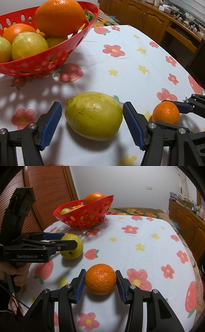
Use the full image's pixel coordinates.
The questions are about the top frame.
Q1. How far do you reckon the table at (129, 48) is from the basket at (31, 63)?
[1] 39cm
[2] 24cm
A1. [2]

Q2. Would you say the spot at pixel (79, 79) lies more than 10cm from where the camera is?
[1] Yes
[2] No
A2. [1]

Q3. Now determine: the yellow fruit at (93, 115) or the sideboard at (147, 14), which is farther from the camera?
[1] the yellow fruit
[2] the sideboard
A3. [2]

